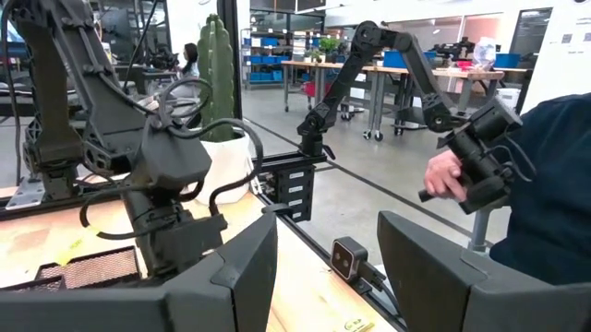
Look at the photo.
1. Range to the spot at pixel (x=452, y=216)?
229 cm
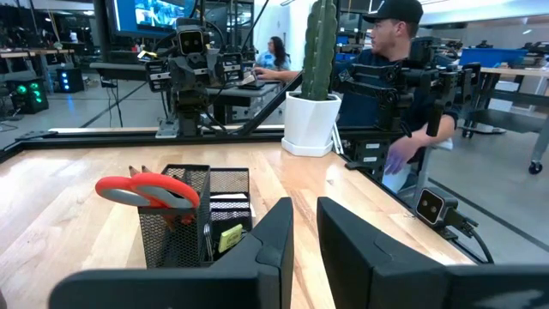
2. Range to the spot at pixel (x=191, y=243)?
27 cm
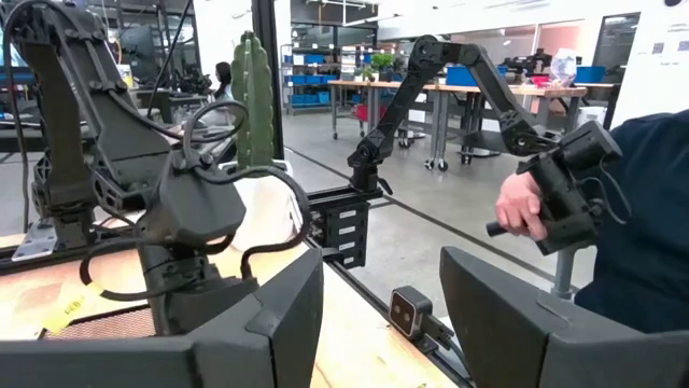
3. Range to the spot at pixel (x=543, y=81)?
352 cm
